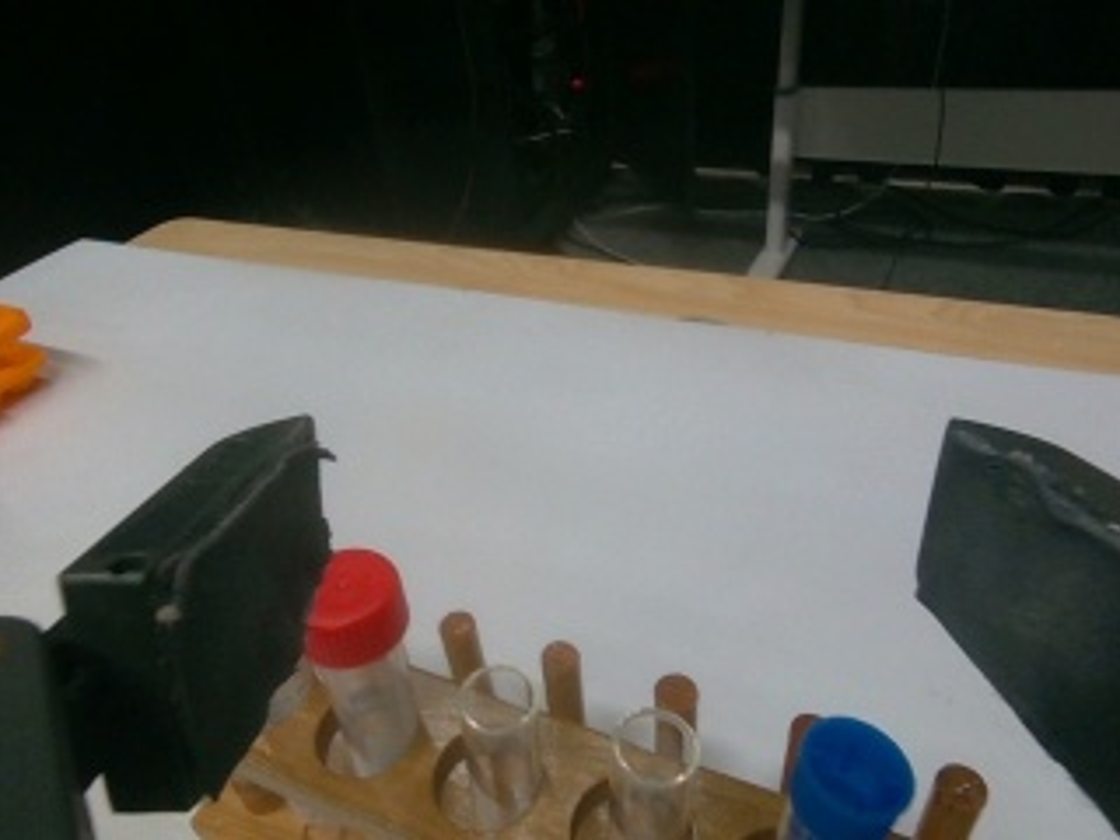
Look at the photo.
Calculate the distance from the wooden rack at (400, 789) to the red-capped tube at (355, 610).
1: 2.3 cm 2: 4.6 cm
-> 2
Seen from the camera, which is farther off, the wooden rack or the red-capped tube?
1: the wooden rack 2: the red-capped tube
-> 1
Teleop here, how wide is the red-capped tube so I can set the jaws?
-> 1.7 cm
